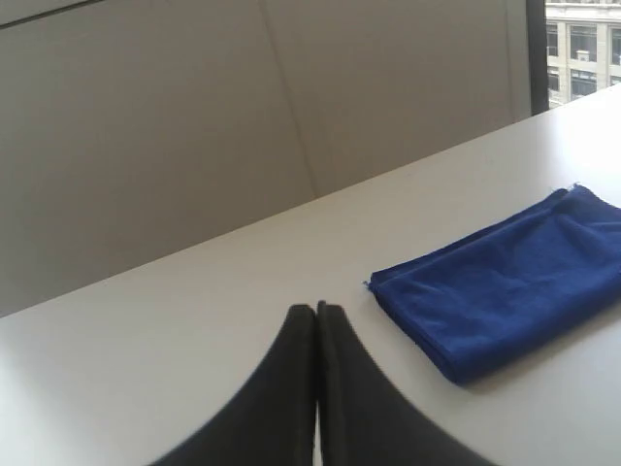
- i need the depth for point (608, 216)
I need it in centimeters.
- approximately 53.4 cm
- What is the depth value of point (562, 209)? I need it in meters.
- approximately 0.562 m
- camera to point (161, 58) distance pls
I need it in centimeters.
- approximately 80.6 cm
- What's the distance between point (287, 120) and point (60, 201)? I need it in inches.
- approximately 16.9 in
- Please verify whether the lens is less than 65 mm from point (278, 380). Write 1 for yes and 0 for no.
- 0
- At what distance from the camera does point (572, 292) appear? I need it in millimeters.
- approximately 434 mm
